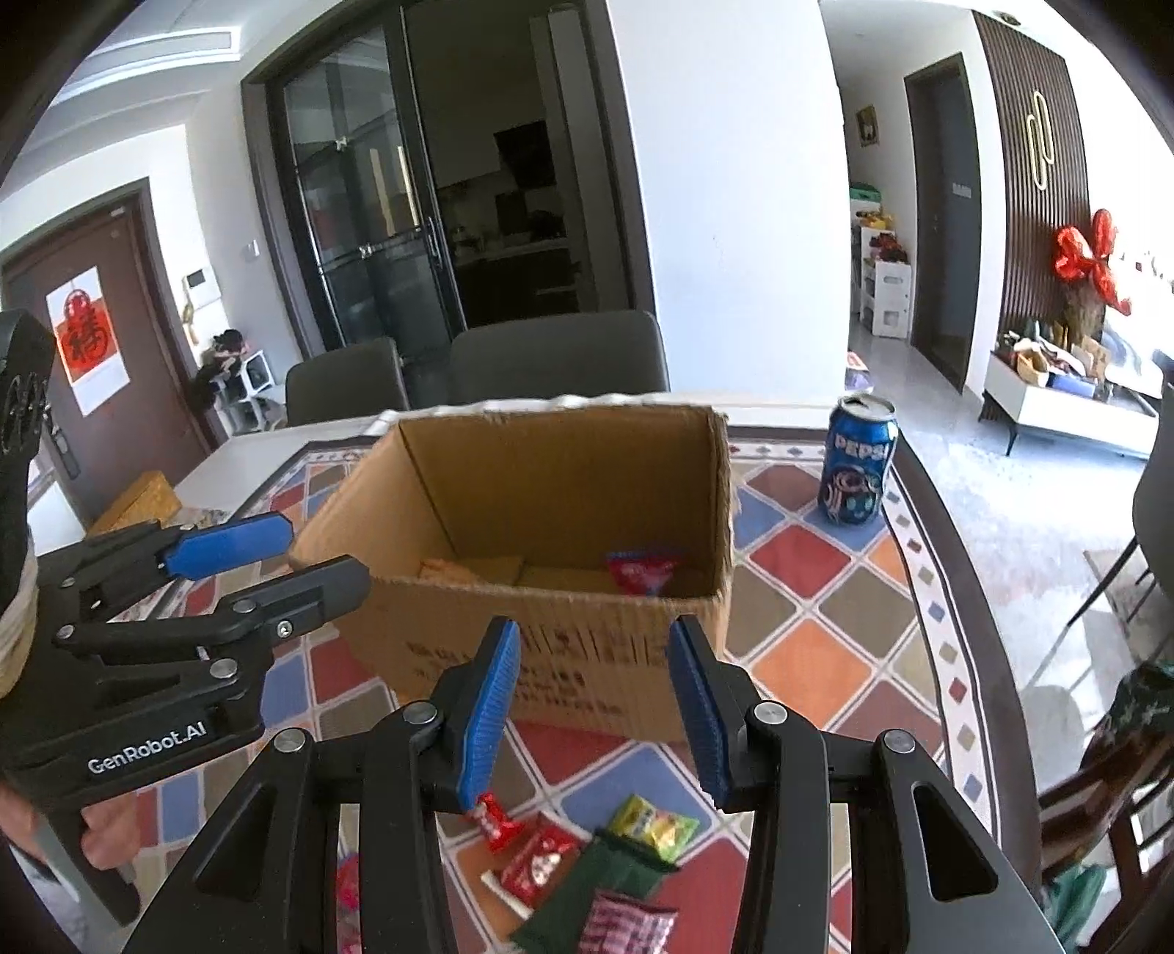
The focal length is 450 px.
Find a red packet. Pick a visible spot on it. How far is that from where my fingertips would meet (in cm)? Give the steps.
Where the fingertips would meet: at (597, 630), depth ≈ 12.9 cm
Red packet: at (643, 573), depth ≈ 30.4 cm
Ahead = object depth - fingertip depth = 30.4 - 12.9 = 17.5 cm
Right of the fingertips ≈ 3.3 cm
Down from the fingertips ≈ 1.0 cm
Straight-line distance = √(ahead² + right² + down²) = √(17.5² + 3.3² + 1.0²) = 17.8 cm
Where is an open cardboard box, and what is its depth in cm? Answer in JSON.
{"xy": [580, 661], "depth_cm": 19.0}
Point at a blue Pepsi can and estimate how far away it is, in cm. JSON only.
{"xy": [859, 470], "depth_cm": 32.6}
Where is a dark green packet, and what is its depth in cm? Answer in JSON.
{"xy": [595, 892], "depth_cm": 16.6}
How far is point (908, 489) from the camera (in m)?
0.388
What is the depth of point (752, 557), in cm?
35.9
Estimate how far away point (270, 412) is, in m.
1.693
